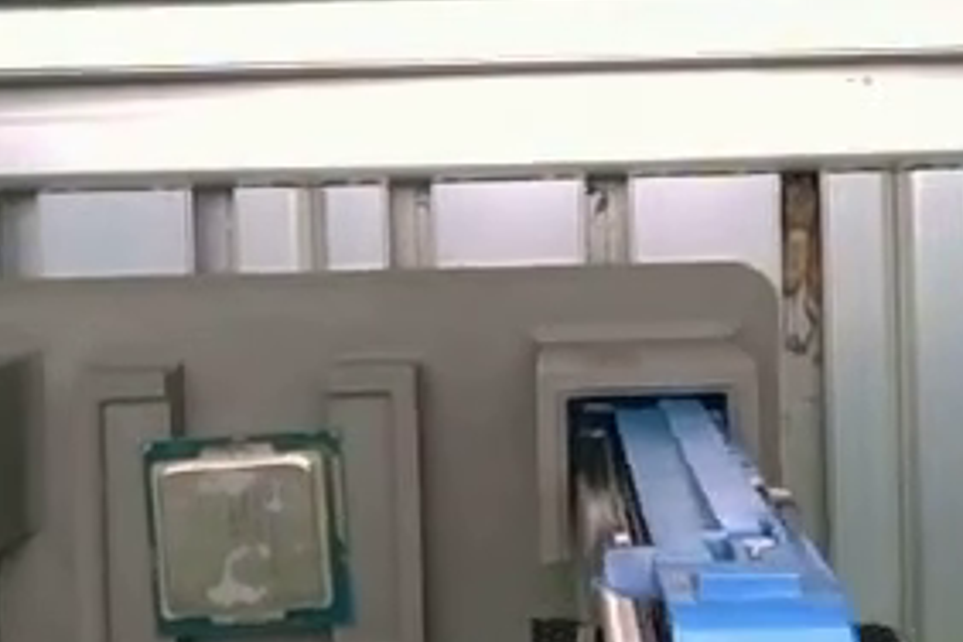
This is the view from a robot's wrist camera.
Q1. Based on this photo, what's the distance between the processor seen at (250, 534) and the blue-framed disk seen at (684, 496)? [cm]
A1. Around 11.1 centimeters, point to point.

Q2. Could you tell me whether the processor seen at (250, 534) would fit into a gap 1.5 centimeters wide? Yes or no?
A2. no

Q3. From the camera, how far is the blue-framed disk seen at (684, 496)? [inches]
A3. About 7.0 inches.

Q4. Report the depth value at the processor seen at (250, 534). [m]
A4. Around 0.252 meters.

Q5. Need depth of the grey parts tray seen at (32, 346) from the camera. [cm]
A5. The camera is 26.2 centimeters from the grey parts tray seen at (32, 346).

